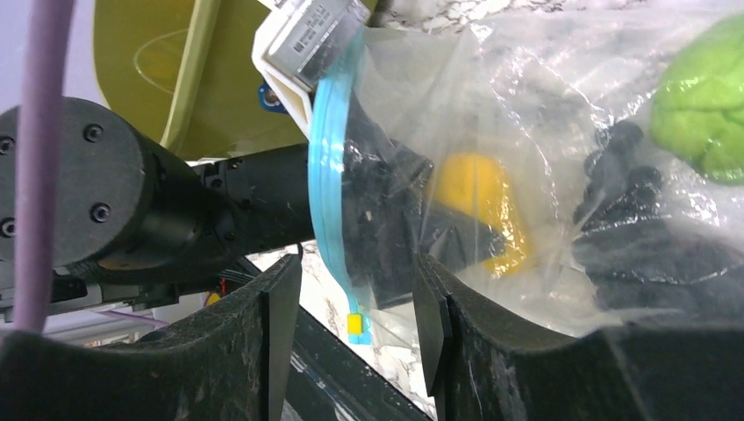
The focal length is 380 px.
To drag the green ball near (x=698, y=100) across to the yellow plastic fruit near (x=471, y=188), does it go up or down in the image?
=> Down
Judging by the picture, is the green ball near (x=698, y=100) right of the gripper or left of it?
=> Right
Imagine someone sliding the green ball near (x=698, y=100) over to the yellow plastic fruit near (x=471, y=188). Right or left, in the image?
=> Left
